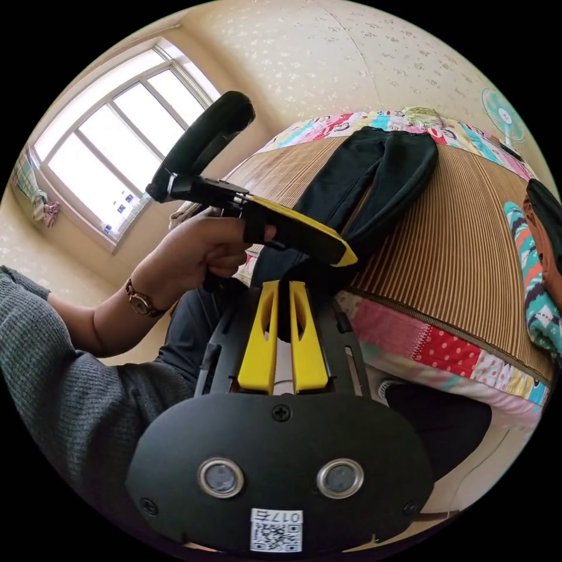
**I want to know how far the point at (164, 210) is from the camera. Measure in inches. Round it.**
49 inches

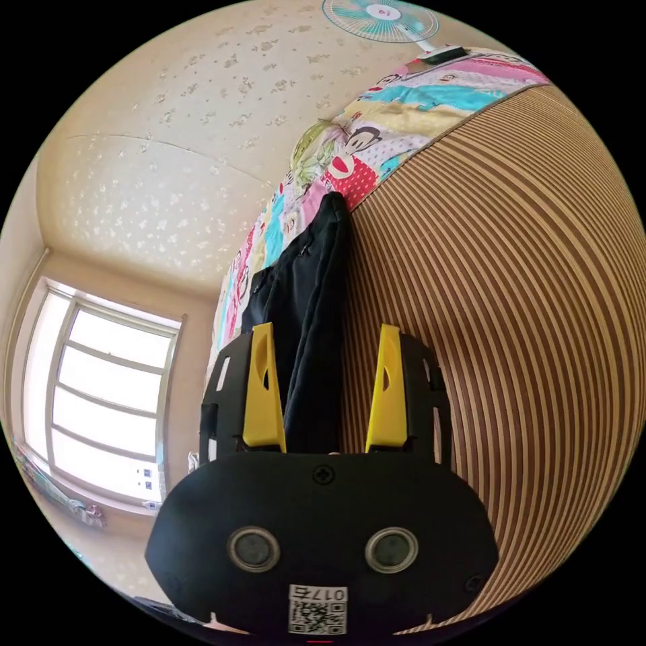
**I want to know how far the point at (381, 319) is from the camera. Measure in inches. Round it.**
8 inches

